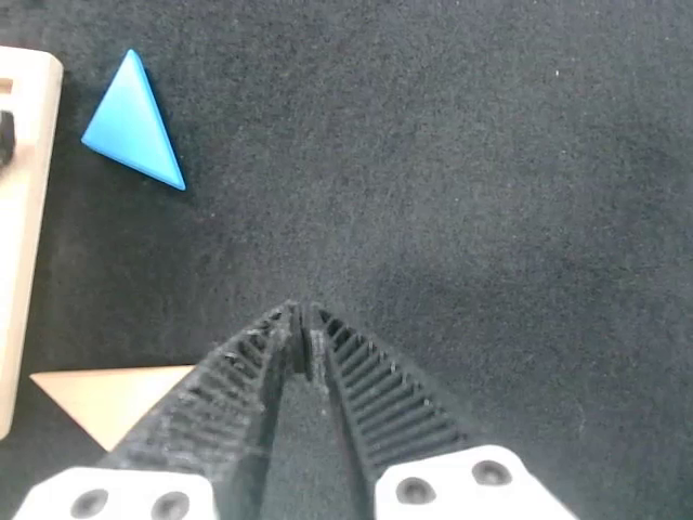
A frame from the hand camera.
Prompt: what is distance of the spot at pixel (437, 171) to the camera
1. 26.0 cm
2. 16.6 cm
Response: 2. 16.6 cm

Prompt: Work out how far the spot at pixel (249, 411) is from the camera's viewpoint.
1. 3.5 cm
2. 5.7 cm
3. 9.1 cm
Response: 3. 9.1 cm

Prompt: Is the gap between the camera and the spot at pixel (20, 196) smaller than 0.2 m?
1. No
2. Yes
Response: 2. Yes

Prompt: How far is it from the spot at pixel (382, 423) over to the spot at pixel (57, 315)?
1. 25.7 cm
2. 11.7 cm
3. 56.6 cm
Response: 2. 11.7 cm

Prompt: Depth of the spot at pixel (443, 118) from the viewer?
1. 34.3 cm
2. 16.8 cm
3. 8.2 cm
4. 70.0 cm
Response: 2. 16.8 cm

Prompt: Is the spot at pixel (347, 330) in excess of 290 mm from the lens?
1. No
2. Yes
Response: 1. No

